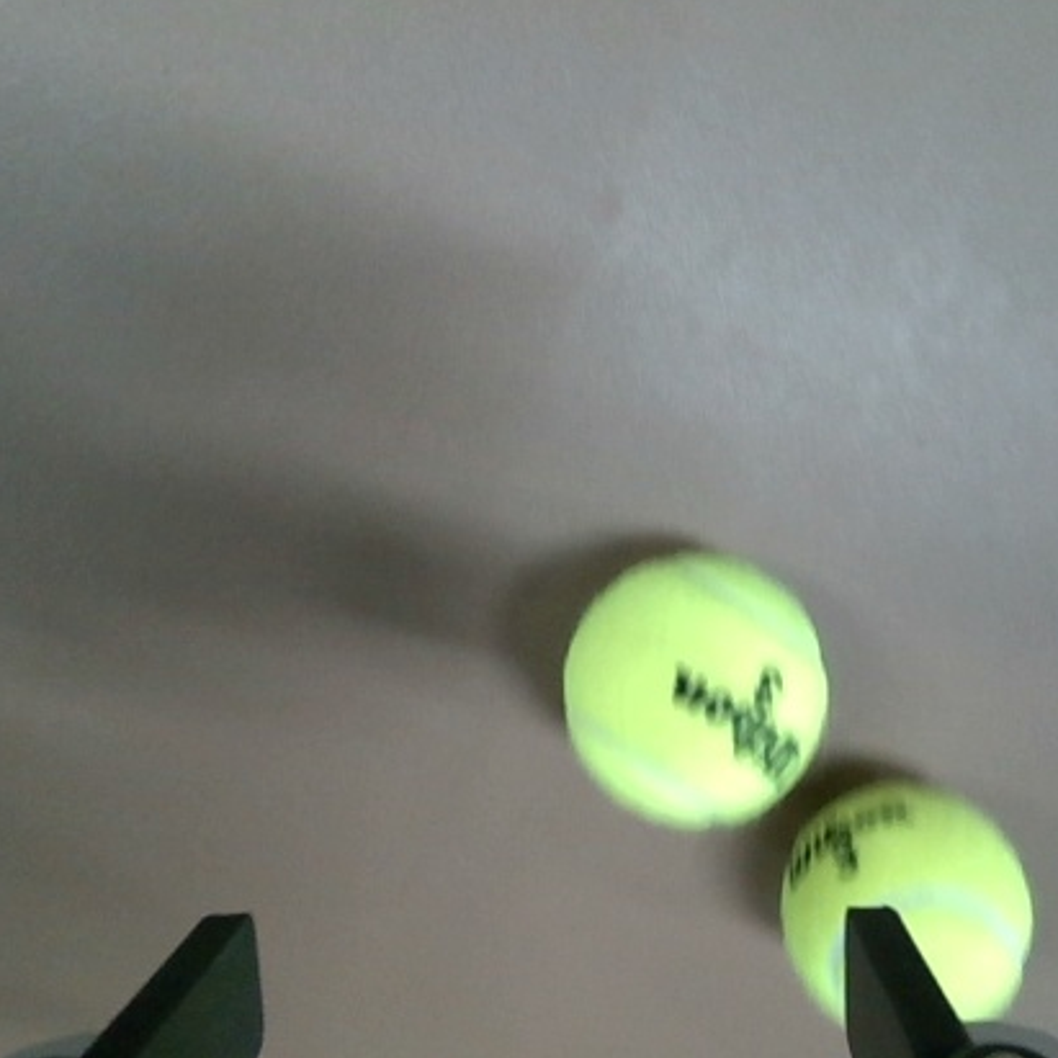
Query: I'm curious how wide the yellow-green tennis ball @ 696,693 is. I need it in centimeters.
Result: The width of the yellow-green tennis ball @ 696,693 is 6.3 cm.
